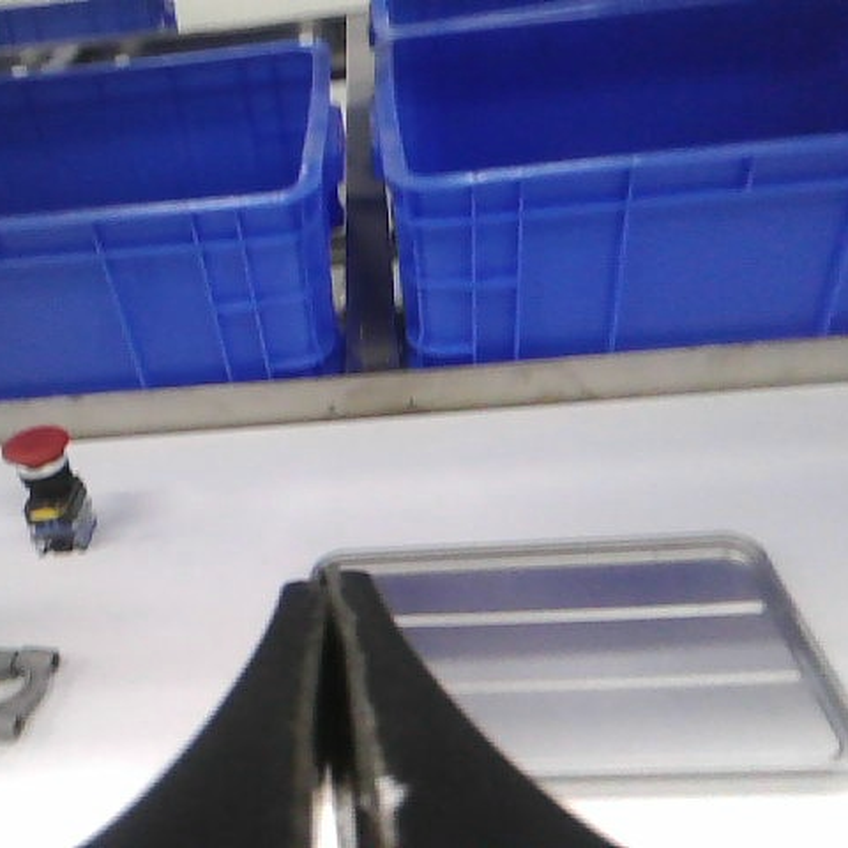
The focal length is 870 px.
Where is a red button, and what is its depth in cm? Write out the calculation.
Location: (37, 446)
Edges: (4, 457), (67, 436)
Span in pixels = √((67 − 4)² + (457 − 436)²) = 66 px
Real span ≈ 3.7 cm
Distance from the camera = focal length × real span ÷ span in pixels = 870 × 3.7 ÷ 66 = 48.8 cm
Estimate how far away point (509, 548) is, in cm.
48.3
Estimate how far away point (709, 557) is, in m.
0.457
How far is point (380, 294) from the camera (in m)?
0.687
